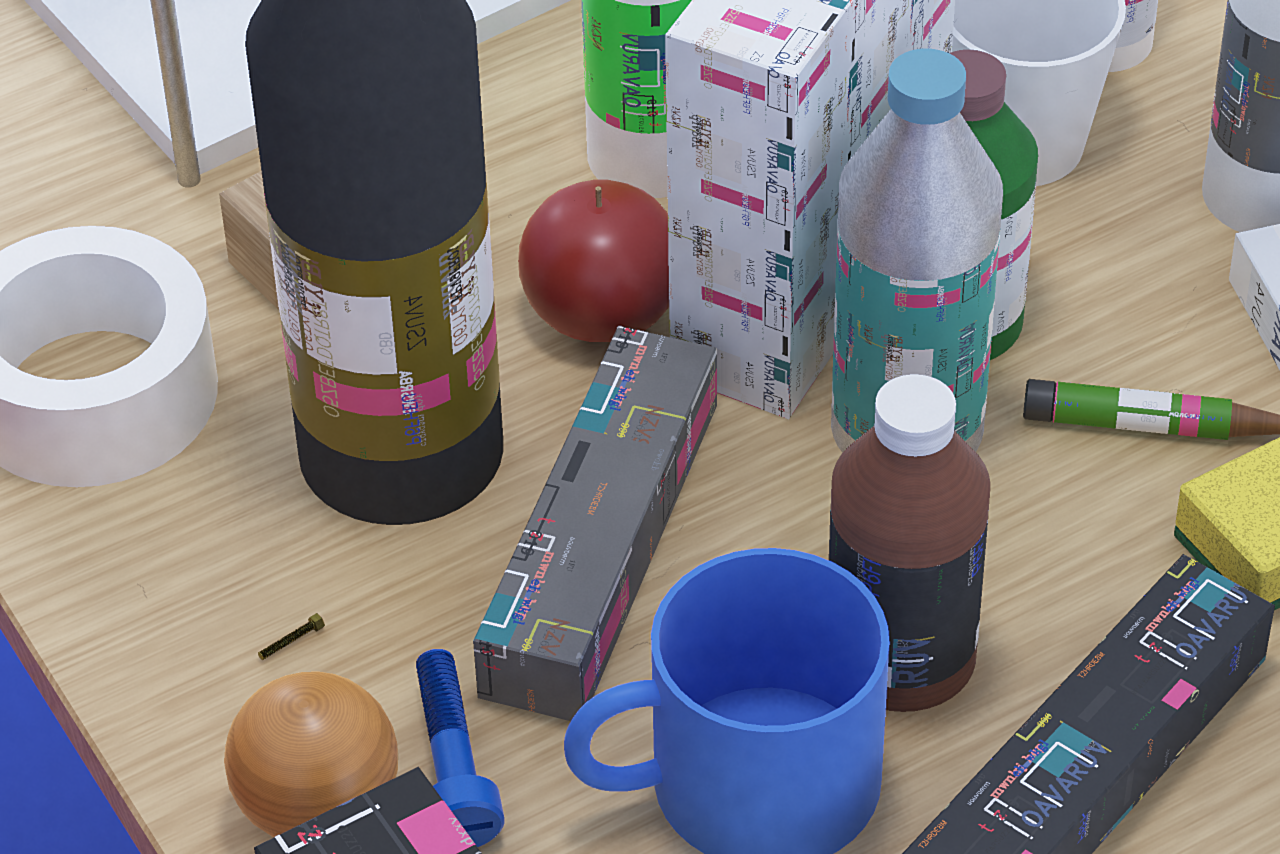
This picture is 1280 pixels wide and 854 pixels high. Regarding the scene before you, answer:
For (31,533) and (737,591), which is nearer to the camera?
(737,591)

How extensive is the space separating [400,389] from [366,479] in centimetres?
5.8

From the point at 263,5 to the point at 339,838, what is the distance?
0.32 metres

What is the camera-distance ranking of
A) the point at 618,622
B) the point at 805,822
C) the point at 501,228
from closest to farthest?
the point at 805,822, the point at 618,622, the point at 501,228

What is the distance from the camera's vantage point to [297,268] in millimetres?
1389

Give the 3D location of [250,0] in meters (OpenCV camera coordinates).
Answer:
(-0.187, -0.205, 1.694)

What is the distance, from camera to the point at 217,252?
5.239ft

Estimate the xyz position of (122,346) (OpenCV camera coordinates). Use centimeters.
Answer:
(-22.8, -3.6, 155.8)

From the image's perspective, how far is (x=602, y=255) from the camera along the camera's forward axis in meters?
1.51

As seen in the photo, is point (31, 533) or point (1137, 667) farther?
point (31, 533)

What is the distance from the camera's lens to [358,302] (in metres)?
1.39

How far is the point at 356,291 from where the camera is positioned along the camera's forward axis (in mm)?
1383

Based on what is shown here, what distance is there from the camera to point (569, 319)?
1521 mm

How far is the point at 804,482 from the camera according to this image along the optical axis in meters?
1.50

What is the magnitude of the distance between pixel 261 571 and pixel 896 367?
276 millimetres

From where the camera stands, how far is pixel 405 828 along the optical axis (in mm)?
1230

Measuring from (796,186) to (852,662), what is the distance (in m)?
0.20
